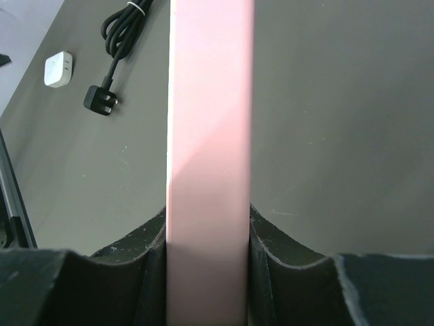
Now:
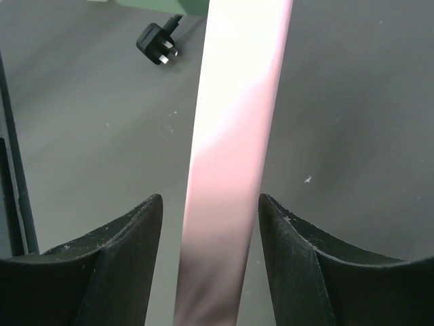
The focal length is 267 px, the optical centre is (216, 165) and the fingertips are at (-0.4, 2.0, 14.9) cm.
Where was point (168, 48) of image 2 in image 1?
[107, 100]
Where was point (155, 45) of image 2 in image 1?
[99, 101]
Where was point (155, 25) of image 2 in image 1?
[93, 86]
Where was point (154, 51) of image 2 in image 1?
[100, 106]
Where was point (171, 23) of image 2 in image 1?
[106, 81]
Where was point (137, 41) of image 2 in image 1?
[84, 102]
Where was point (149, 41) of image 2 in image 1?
[91, 99]
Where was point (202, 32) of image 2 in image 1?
[132, 78]
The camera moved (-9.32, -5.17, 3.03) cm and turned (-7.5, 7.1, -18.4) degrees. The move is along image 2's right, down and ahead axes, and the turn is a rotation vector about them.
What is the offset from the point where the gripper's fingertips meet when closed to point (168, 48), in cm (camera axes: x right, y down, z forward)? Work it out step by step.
In image 1: (107, 100)
Lens distortion: small
Without the rotation = (107, 100) rotated by (7.5, -7.1, 18.4) degrees = (95, 16)
Shift in x = 95 − 168 = -73 px
Pixels from centre = 95 − 216 = -121 px
Depth = (focal length × move right − pixels from centre × move ahead) / shift = (267 × (-9.32) − (-121) × 3.03) / (-73) = (-2488.44 − (-366.63)) / (-73) = -2121.81 / (-73) = 29.1 cm
Right of the camera = (x − centre x) × depth / focal length = (168 − 216) × 29.1 / 267 = -5.2 cm
Down from the camera = (y − centre y) × depth / focal length = (48 − 165) × 29.1 / 267 = -12.8 cm
From the fingertips = (right, down, depth) − fingertips = (-5.2, -12.8, 29.1) − (-0.4, 2.0, 14.9) = (-4.8, -14.8, 14.2) cm
If I closed now, would that point be between the fingertips? no
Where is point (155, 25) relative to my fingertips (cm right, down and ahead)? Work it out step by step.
In image 1: (93, 86)
Lens distortion: small
Without the rotation = (93, 86) rotated by (7.5, -7.1, 18.4) degrees = (84, -6)
Shift in x = 84 − 155 = -71 px
Pixels from centre = 84 − 216 = -132 px
Depth = (focal length × move right − pixels from centre × move ahead) / shift = (267 × (-9.32) − (-132) × 3.03) / (-71) = (-2488.44 − (-399.96)) / (-71) = -2088.48 / (-71) = 29.4 cm
Right of the camera ≈ -6.8 cm
Down from the camera ≈ -15.6 cm
From the fingertips = (right, down, depth) − fingertips = (-6.8, -15.6, 29.4) − (-0.4, 2.0, 14.9) = (-6.4, -17.6, 14.5) cm
If I closed now, would that point be between the fingertips? no
